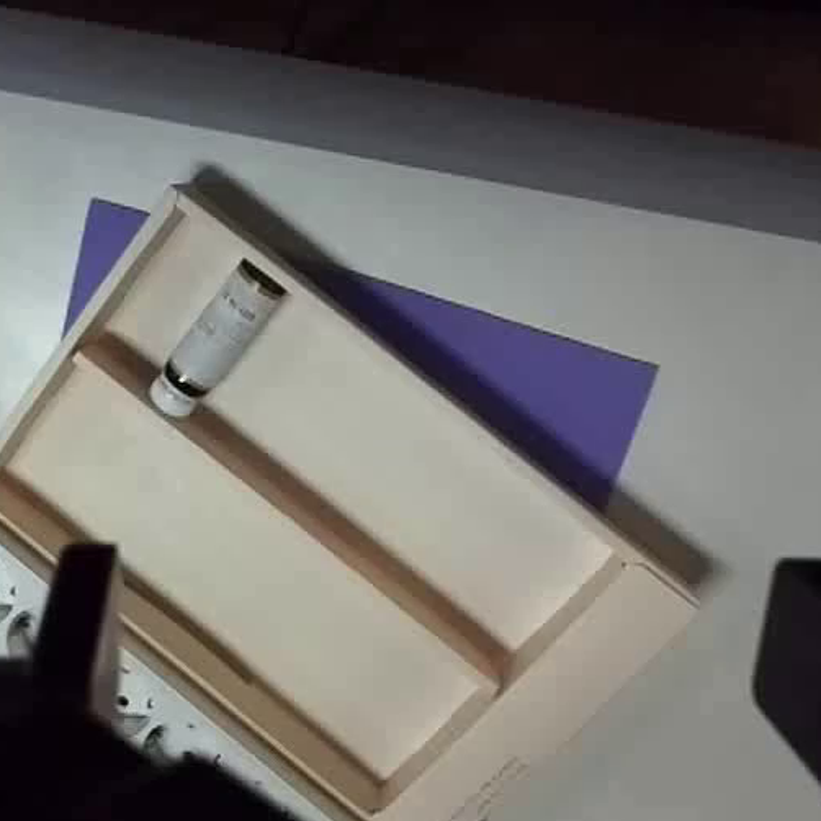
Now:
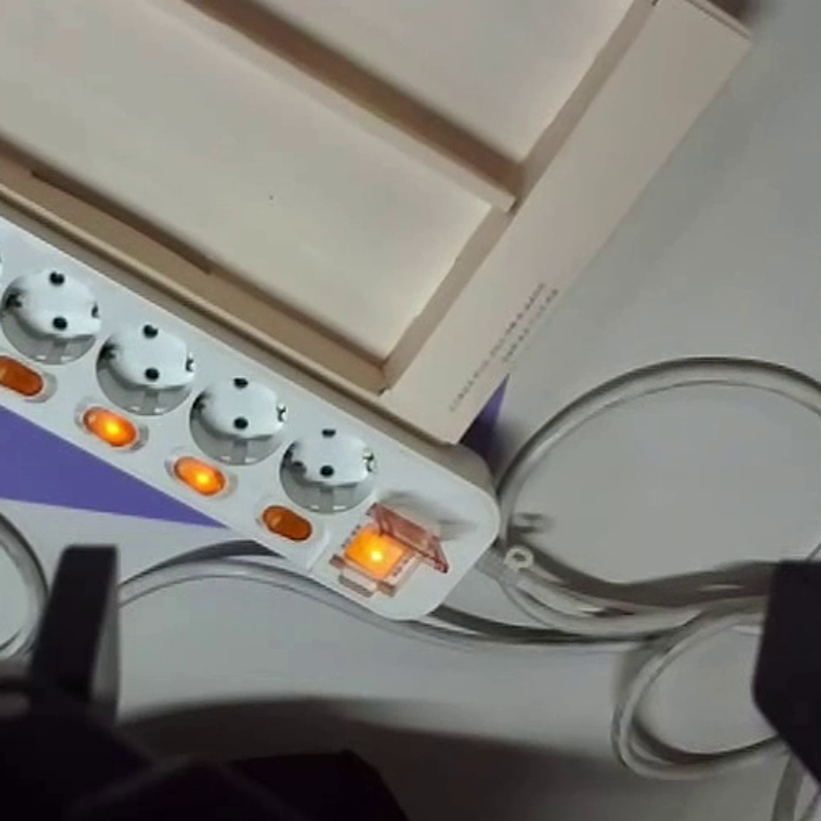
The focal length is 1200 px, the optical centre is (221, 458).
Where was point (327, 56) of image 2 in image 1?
[367, 544]
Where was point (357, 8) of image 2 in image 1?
[395, 516]
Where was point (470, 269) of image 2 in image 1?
[459, 731]
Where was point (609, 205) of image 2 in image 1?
[576, 708]
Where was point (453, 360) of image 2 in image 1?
[437, 801]
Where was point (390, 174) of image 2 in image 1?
[405, 641]
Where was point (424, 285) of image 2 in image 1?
[423, 731]
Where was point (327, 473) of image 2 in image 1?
out of view
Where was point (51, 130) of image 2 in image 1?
[145, 553]
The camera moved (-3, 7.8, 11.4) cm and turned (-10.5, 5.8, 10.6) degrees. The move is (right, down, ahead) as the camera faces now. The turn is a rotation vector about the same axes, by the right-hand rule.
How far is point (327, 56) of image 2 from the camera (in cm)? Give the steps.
Same point in image 1: (367, 544)
Lens distortion: small
With the camera's turn undone = (367, 544) rotated by (10.5, -5.8, -10.6) degrees = (239, 307)
Disparity in y = 307 − 56 = 251 px
Pixels from centre = 307 − 458 = -151 px
Depth = (focal length × move down − pixels from centre × move ahead) / disparity = (1200 × 7.8 − (-151) × 11.4) / 251 = (9360 − (-1721.4)) / 251 = 11081.4 / 251 = 44.1 cm
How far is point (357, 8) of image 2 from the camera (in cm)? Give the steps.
Same point in image 1: (395, 516)
Lens distortion: small
With the camera's turn undone = (395, 516) rotated by (10.5, -5.8, -10.6) degrees = (261, 275)
Disparity in y = 275 − 8 = 267 px
Pixels from centre = 275 − 458 = -183 px
Depth = (focal length × move down − pixels from centre × move ahead) / disparity = (1200 × 7.8 − (-183) × 11.4) / 267 = (9360 − (-2086.2)) / 267 = 11446.2 / 267 = 42.9 cm
